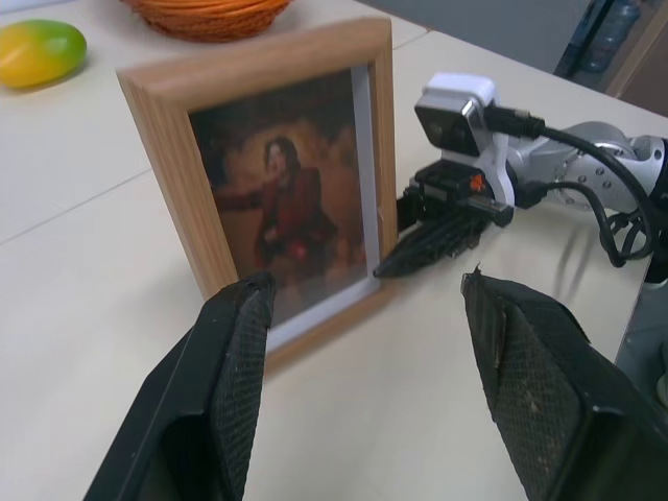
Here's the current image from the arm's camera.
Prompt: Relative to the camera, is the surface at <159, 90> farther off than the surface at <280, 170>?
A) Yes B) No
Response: B

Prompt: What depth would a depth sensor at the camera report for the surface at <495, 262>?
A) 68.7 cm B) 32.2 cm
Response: B

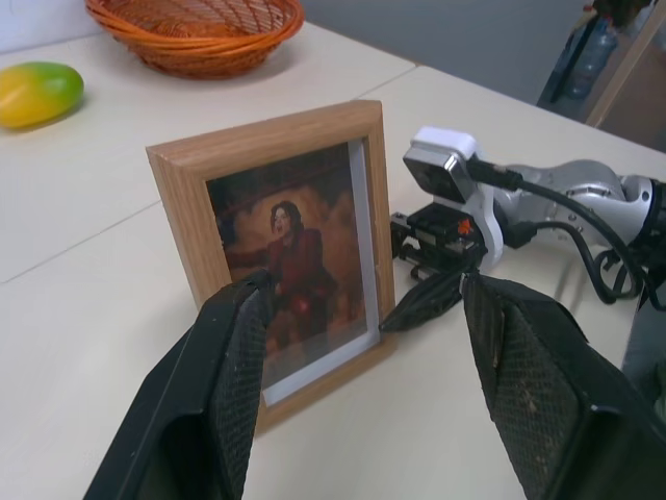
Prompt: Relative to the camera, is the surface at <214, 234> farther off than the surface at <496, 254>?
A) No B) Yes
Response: A

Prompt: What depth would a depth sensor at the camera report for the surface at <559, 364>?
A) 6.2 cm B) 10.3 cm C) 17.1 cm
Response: A

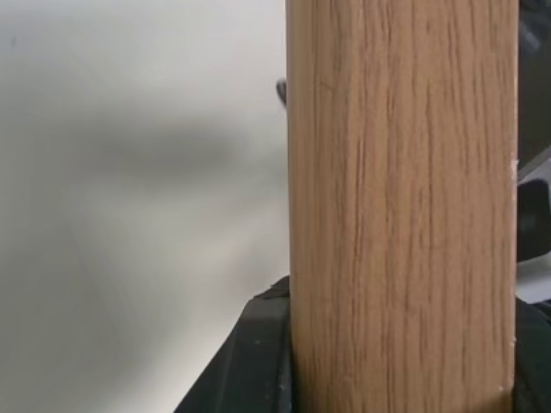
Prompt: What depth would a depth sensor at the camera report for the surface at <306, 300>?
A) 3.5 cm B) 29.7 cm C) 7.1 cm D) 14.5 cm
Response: C

